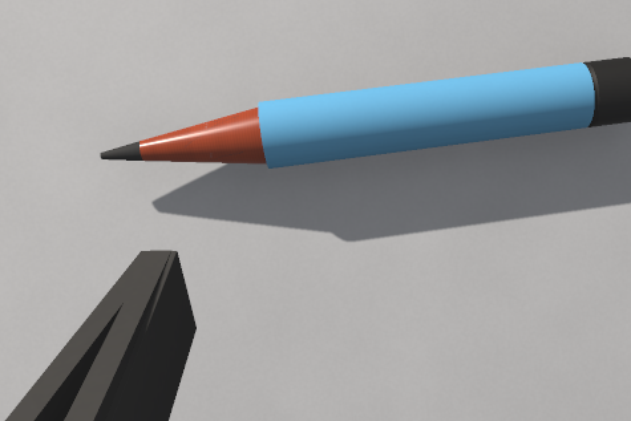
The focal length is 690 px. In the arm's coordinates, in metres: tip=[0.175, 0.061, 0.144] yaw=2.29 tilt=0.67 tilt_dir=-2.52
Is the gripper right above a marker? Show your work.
Marker: at (407, 117)
Going straight down, the gripper lands at: (453, 269)
Offset right in the image: about -0.011 m
Offset up in the image: about 0.030 m
Image right, in the arm's axes = (cos(yaw), sin(yaw)) = (cos(2.29), sin(2.29)) = (-0.659, 0.752)
Image up, in the arm's axes = (-sin(yaw), cos(yaw)) = (-0.752, -0.659)
Move = offset right * image right + offset up * image up = -0.011 * (-0.659, 0.752) + 0.030 * (-0.752, -0.659) = (-0.015, -0.028) m
Target = tip + move = (0.175, 0.061) + (-0.015, -0.028) = (0.160, 0.033) m
Length of the move = sqrt((-0.015)^2 + (-0.028)^2) = 0.032 m
Lined up (within 0.02 m)? 0.032 >= 0.02, so no
